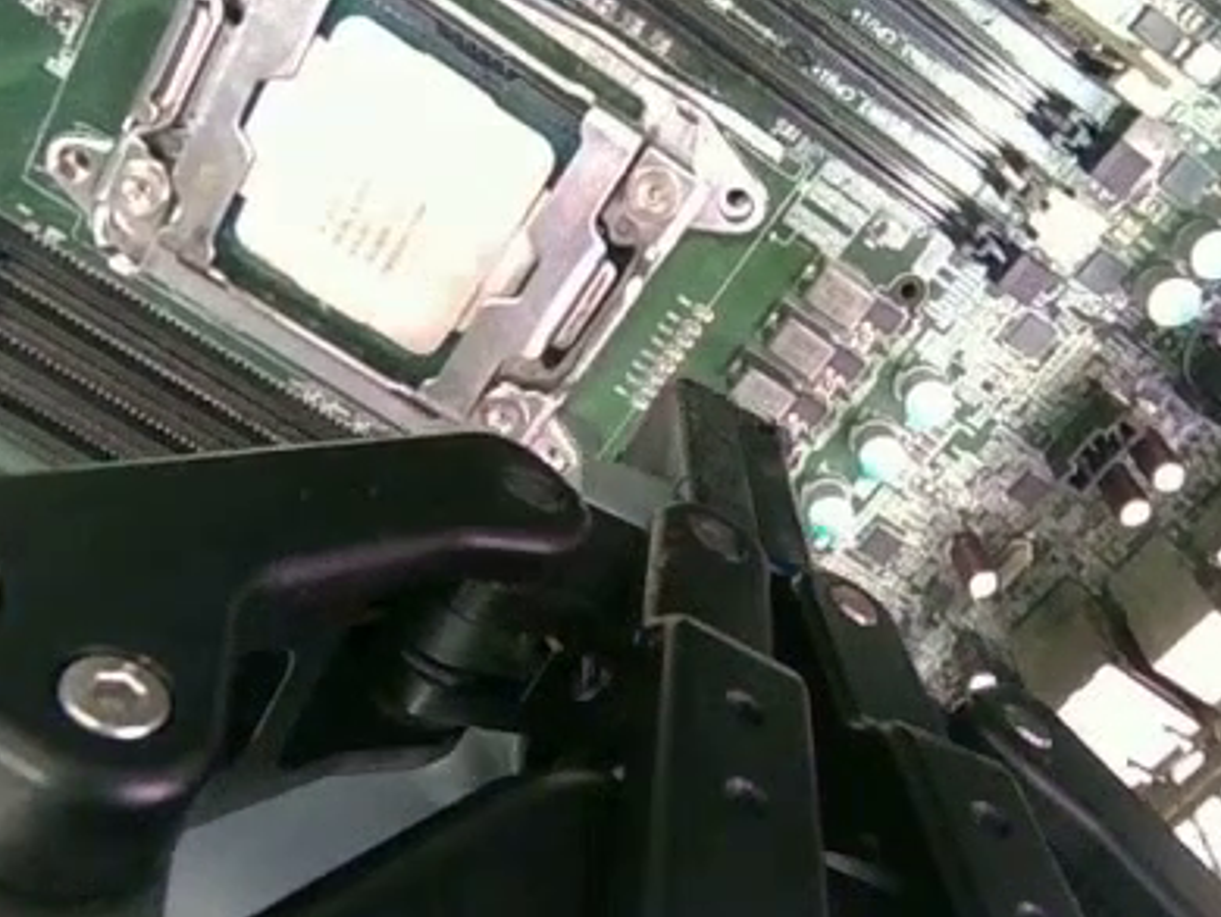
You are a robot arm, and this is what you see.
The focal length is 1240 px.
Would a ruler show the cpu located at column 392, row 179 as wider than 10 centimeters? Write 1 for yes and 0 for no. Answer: 0
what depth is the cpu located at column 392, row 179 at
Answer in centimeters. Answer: ~19.7 centimeters
